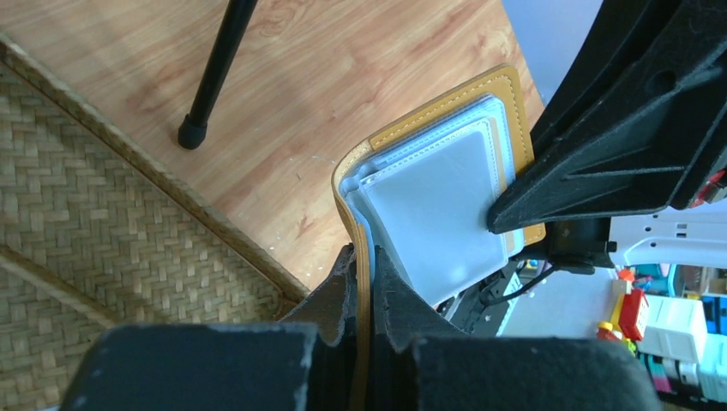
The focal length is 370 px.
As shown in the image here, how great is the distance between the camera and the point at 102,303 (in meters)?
0.245

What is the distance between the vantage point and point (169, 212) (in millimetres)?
273

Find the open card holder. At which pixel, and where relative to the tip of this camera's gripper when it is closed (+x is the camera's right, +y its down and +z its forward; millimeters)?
[441, 201], offset (30, -20, 1)

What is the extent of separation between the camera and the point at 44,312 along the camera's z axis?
22.6 centimetres

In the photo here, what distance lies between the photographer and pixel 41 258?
0.743 ft

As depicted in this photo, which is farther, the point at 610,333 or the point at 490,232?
the point at 610,333

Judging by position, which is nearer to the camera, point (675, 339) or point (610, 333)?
point (610, 333)

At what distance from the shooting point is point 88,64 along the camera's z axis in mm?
246

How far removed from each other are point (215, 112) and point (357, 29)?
188 mm

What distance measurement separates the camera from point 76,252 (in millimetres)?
238

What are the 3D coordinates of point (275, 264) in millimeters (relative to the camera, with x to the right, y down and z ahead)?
(-68, 40, 266)

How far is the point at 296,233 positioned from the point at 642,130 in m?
0.269

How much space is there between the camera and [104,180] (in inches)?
9.77

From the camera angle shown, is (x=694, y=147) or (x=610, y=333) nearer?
(x=694, y=147)

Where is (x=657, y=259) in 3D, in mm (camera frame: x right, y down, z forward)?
(325, 58, 416)

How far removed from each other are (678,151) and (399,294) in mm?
136

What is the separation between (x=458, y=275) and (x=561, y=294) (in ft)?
1.981

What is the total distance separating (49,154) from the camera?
9.06 inches
